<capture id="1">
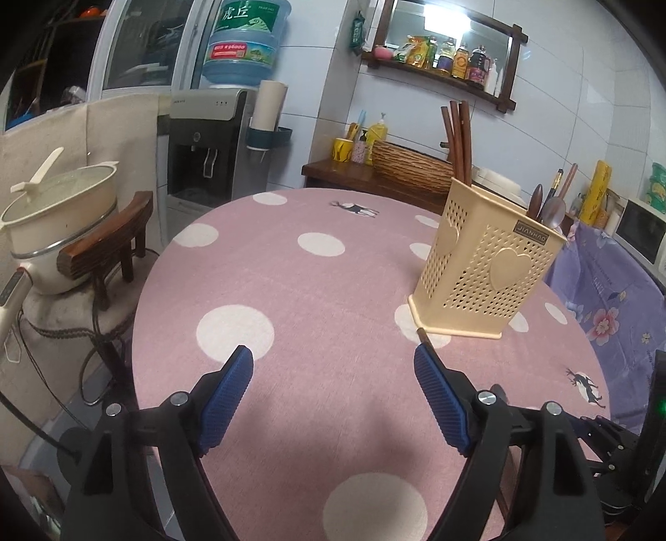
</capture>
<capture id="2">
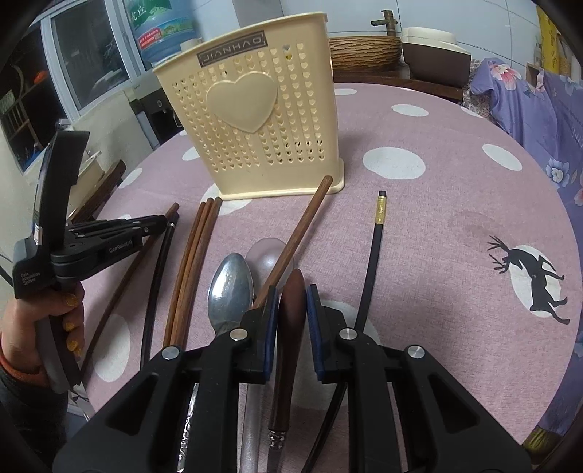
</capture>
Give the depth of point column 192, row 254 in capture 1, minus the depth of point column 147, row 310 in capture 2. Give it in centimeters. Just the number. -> 13.2
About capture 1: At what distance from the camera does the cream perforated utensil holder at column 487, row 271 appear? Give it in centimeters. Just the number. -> 21.5
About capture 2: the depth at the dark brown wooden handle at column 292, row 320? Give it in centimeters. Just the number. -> 10.8
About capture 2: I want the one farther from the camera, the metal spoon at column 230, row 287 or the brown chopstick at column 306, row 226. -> brown chopstick
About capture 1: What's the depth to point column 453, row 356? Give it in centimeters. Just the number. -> 23.8
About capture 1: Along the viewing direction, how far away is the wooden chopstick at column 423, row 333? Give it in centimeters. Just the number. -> 25.1
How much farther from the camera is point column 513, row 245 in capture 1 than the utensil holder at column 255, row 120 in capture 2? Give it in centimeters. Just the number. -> 4.0
